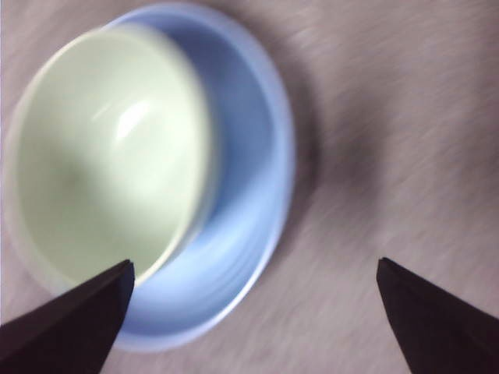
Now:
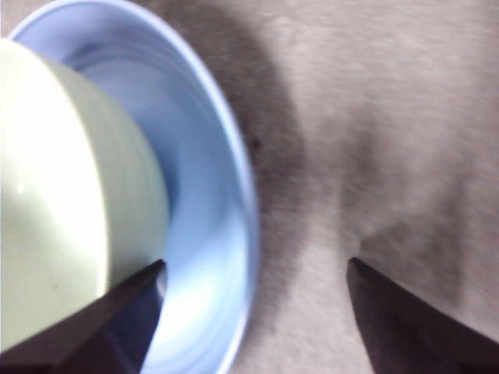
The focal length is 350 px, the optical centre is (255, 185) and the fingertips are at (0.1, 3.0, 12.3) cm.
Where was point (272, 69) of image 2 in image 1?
[297, 63]
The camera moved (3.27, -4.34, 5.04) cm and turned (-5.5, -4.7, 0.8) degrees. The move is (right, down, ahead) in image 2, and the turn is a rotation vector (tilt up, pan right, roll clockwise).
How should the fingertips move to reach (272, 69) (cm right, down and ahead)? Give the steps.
In image 1: (297, 63)
Lens distortion: small
Without the rotation = (297, 63) rotated by (5.5, 4.7, -0.8) degrees = (327, 21)
Parallax in x = 327 - 272 = 55 px
Pixels from centre = 327 - 255 = 72 px
Depth = (focal length * move right - pixels from centre * move ahead) / parallax = (350 * 3.27 - 72 * 5.04) / 55 = (1144.5 - 362.88) / 55 = 781.62 / 55 = 14.2 cm
Right of the camera = (x - centre x) * depth / focal length = (272 - 255) * 14.2 / 350 = 0.7 cm
Down from the camera = (y - centre y) * depth / focal length = (69 - 185) * 14.2 / 350 = -4.7 cm
Offset = (right, down, depth) - fingertips = (0.7, -4.7, 14.2) - (0.1, 3.0, 12.3) = (0.6, -7.7, 1.9) cm
Would the fingertips close on that exact spot? no
